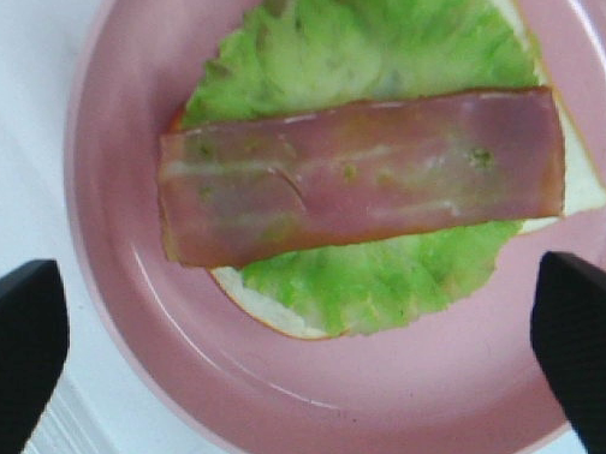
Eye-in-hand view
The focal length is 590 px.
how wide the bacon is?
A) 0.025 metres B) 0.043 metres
B
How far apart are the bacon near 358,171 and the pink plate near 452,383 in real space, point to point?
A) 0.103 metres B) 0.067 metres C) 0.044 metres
A
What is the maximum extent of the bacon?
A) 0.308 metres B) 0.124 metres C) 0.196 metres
B
